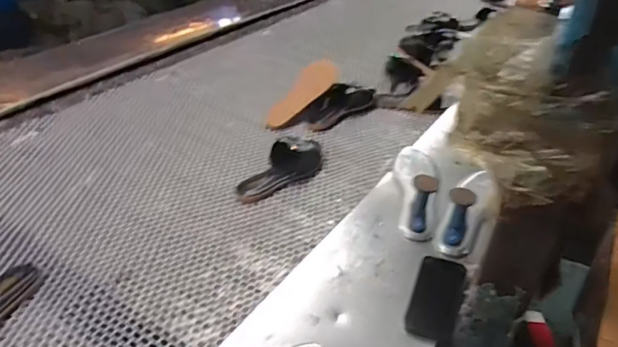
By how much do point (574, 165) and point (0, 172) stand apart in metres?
1.088

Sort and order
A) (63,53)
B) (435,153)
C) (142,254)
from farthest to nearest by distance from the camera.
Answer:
(63,53) > (435,153) > (142,254)

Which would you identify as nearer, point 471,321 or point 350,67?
point 471,321

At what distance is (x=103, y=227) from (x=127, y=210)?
56mm

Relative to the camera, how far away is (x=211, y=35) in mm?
1607

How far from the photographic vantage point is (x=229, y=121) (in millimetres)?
1172

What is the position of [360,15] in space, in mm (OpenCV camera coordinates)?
(198, -599, 1817)

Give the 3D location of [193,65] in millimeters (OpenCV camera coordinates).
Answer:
(-336, -315, 1413)

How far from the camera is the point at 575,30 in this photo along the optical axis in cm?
36.7

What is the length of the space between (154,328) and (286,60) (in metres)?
0.947

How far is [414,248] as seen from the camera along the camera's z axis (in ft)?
2.605

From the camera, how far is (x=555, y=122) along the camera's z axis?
0.405 meters

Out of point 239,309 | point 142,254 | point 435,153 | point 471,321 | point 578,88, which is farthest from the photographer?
point 435,153

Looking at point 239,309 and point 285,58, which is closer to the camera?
point 239,309

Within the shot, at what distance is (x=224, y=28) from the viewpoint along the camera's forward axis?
1.657 m

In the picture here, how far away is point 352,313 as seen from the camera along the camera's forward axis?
677mm

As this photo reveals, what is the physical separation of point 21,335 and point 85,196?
343 millimetres

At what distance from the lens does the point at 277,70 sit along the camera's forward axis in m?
1.388

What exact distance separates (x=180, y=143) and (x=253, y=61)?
44.4 centimetres

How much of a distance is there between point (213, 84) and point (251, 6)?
675 millimetres

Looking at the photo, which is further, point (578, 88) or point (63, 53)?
point (63, 53)

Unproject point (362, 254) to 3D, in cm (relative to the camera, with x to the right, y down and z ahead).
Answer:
(9.0, 13.6, 78.1)

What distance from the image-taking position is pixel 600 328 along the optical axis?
1.648ft
